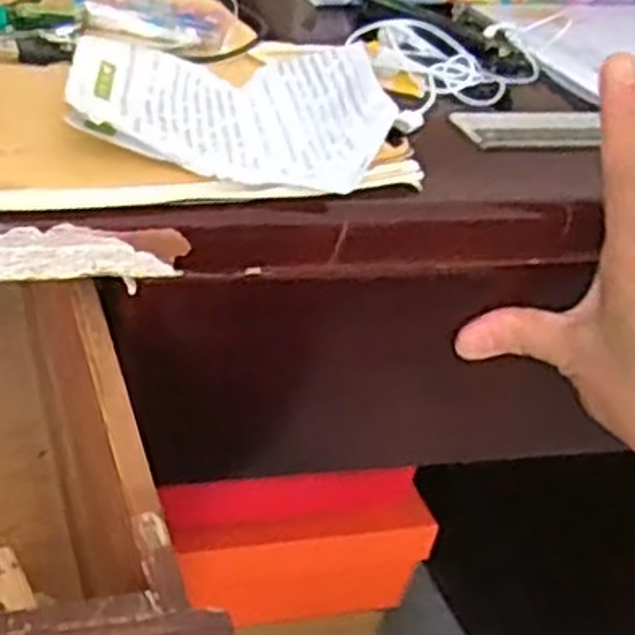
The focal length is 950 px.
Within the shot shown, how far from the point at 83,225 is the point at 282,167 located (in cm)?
8.6

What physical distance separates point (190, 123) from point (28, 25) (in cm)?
12.9

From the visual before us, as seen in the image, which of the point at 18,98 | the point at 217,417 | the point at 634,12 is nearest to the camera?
the point at 18,98

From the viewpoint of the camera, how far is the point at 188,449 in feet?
3.537

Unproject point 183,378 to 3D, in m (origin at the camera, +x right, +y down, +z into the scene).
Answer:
(-0.153, 0.070, 1.068)

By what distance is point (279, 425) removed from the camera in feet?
3.510

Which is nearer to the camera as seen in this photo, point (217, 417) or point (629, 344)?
point (629, 344)

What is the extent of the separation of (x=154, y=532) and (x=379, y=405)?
75.8cm

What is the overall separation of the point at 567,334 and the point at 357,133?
0.441 feet

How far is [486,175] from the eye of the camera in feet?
1.530

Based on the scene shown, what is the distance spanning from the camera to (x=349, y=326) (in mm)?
1033

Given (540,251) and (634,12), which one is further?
(634,12)

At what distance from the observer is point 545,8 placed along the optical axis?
630mm

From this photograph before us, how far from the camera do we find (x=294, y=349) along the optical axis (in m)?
1.053

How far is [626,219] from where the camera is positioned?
403 mm

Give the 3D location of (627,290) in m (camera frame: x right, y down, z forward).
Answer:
(0.120, -0.009, 0.401)

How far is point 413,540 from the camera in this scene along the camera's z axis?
2.941ft

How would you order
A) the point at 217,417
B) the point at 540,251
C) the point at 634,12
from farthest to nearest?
the point at 217,417
the point at 634,12
the point at 540,251

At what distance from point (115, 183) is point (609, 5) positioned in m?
0.431

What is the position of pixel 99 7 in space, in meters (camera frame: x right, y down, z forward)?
(-0.112, -0.158, 0.484)

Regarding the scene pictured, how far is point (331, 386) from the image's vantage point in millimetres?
1052

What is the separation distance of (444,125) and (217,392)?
64.6cm
